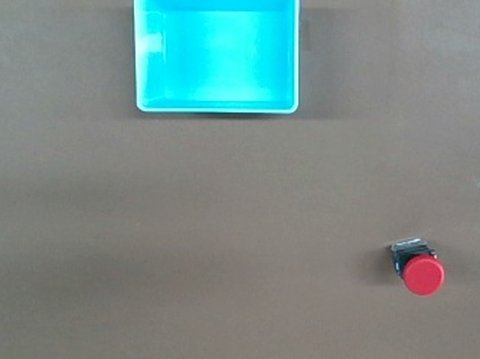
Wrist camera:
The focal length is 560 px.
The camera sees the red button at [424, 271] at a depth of 0.520 metres.
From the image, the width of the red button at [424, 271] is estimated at 0.038 metres.
